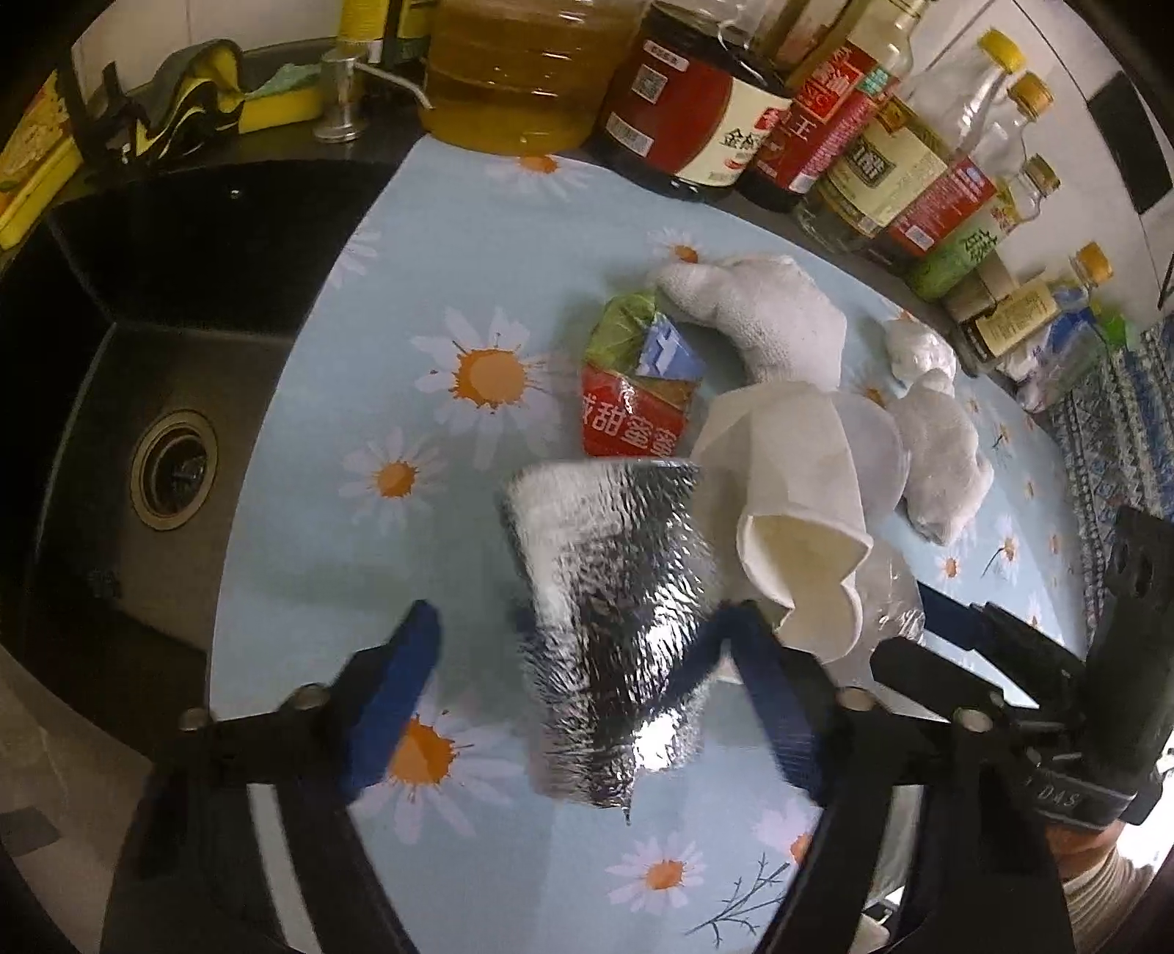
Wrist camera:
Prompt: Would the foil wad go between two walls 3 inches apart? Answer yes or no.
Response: Yes.

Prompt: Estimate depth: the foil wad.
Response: Approximately 4.0 inches.

